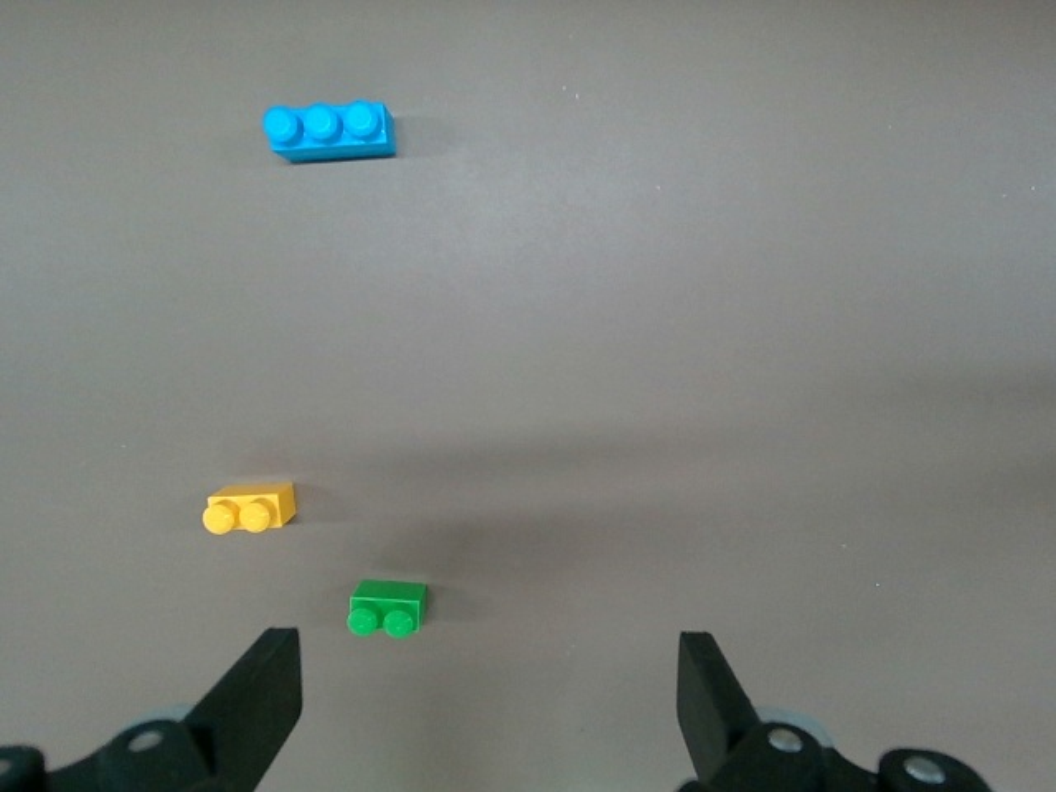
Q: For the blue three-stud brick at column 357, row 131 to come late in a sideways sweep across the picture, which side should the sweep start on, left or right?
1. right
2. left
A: 1
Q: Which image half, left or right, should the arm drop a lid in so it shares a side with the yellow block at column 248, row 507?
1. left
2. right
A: 1
